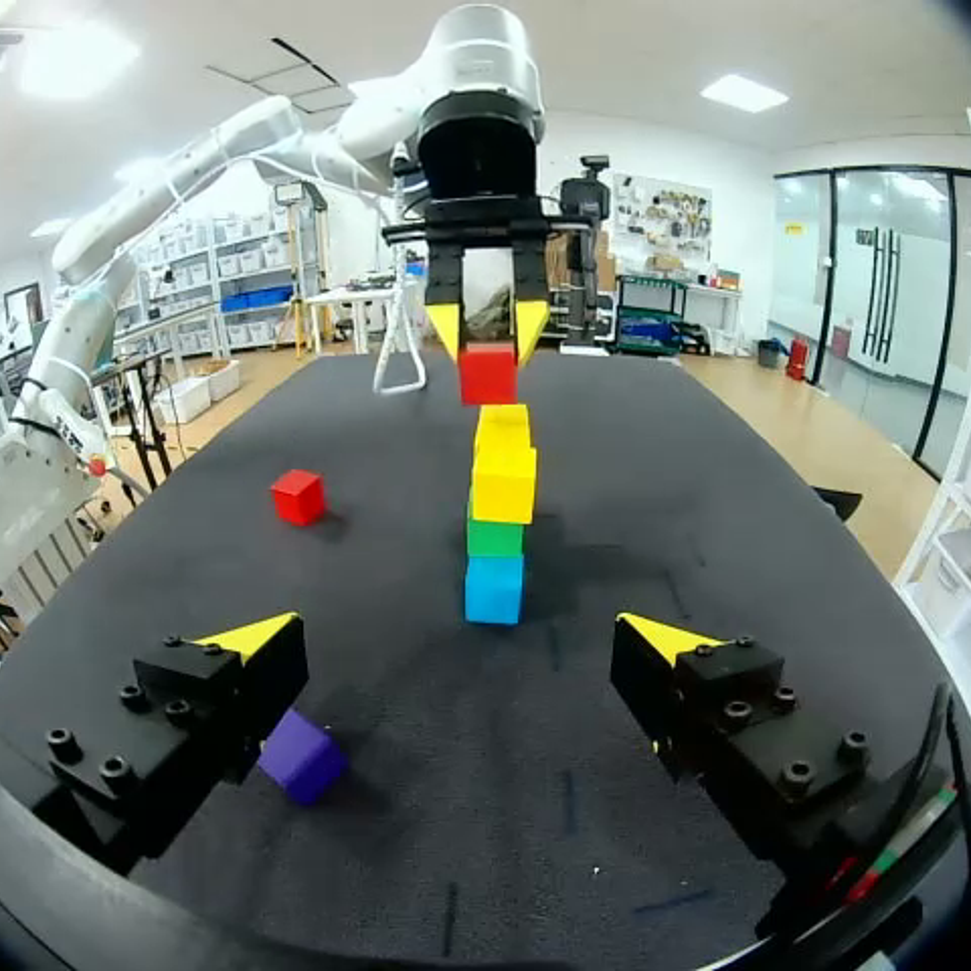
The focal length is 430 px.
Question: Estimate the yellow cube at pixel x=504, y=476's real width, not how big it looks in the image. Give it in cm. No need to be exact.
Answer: The width across the yellow cube at pixel x=504, y=476 works out to 3 cm.

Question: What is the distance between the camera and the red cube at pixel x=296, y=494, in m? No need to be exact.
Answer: The estimated depth of the red cube at pixel x=296, y=494 from the camera is 0.30 m.

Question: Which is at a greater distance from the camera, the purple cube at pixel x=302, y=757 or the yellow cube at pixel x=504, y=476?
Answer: For the purple cube at pixel x=302, y=757 versus the yellow cube at pixel x=504, y=476, the deeper object is the yellow cube.

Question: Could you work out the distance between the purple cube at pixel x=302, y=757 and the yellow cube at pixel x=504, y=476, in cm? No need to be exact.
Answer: The distance from the purple cube at pixel x=302, y=757 to the yellow cube at pixel x=504, y=476 is 15 cm.

